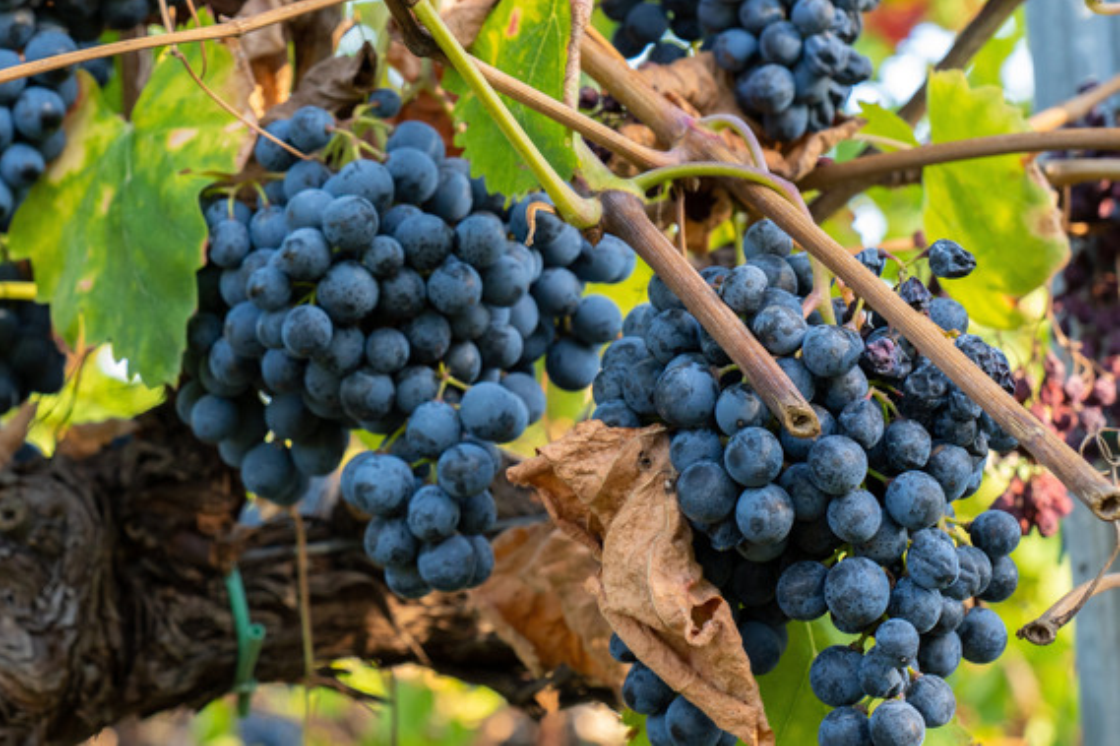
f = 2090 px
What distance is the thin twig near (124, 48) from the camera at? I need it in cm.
50.5
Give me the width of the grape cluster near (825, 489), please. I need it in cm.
9.1
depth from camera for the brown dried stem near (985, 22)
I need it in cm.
62.1
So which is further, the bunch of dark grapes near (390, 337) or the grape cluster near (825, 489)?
bunch of dark grapes
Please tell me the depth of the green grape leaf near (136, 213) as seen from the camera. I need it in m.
0.583
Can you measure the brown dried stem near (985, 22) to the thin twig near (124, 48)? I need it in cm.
27.1
